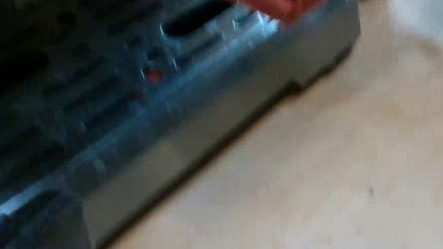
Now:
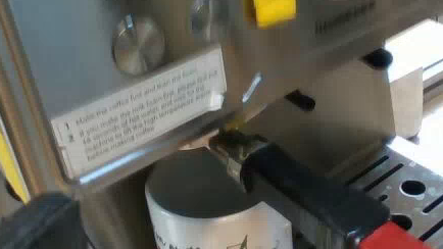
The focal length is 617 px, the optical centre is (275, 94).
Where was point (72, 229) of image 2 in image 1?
on the gripper
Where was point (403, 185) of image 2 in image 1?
out of view
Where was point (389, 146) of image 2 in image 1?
out of view
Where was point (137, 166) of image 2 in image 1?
out of view
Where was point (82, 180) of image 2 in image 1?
out of view
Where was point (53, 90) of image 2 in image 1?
out of view
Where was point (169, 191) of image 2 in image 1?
out of view
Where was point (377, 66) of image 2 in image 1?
out of view
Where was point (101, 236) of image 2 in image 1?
out of view
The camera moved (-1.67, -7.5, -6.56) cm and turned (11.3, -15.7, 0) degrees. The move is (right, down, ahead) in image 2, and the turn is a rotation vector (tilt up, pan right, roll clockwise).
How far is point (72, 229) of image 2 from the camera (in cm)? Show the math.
In image 1: it moves with the camera, so can't triangulate
Depth by eye: about 11.4 cm
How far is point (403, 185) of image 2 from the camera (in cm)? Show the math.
In image 1: out of view, so can't triangulate
Depth by eye: about 48.2 cm
